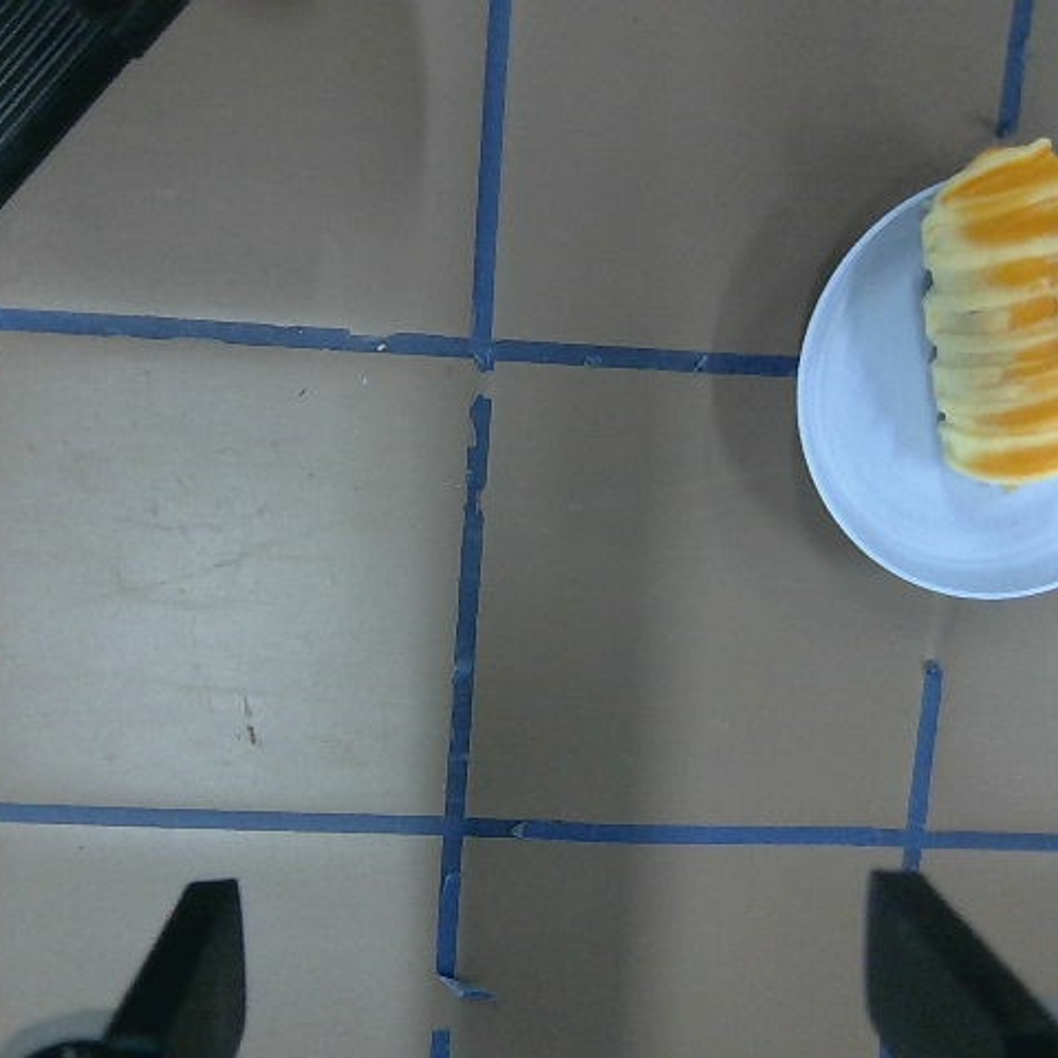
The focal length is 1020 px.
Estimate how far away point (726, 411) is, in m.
0.49
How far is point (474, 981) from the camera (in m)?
0.53
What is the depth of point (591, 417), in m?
0.49
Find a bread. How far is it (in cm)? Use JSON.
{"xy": [1006, 307], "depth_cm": 43.9}
